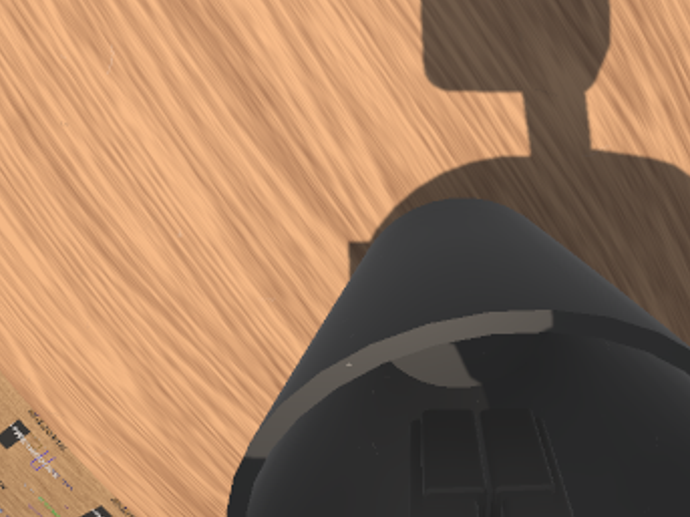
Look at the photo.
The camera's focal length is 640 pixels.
How far ahead of the fingertips is point (161,304), measured along the gripper's pointing direction (millimetres)? Leave out the unit.
81
Distance, please: fingertips to the cup seen at (594,397). Use millimetres. Leave out the unit.
58
Does the end effector have to travel left to line up with point (161,304)? (yes/no)
yes
